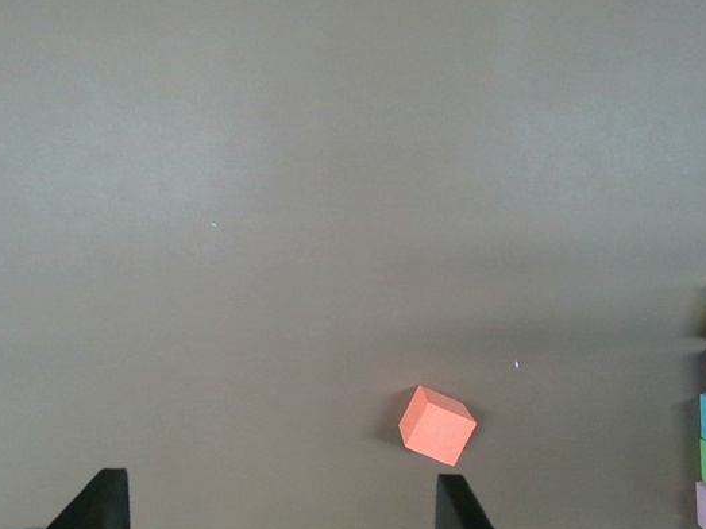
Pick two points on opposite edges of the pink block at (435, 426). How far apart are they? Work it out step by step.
Actual size ≈ 7.4 cm
Endpoints: (422, 453), (450, 398)
Size in the image = sqrt((450 - 422)^2 + (453 - 398)^2) = 62 px
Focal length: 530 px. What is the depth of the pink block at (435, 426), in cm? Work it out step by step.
Distance = focal length * actual size / size in the image = 530 * 7.4 / 62 = 63.3 cm
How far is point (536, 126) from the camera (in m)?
0.584
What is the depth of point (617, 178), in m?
0.594
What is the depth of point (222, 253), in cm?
61.9
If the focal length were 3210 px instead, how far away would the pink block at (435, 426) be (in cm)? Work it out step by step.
Distance = focal length * actual size / size in the image = 3210 * 7.4 / 62 = 383.1 cm
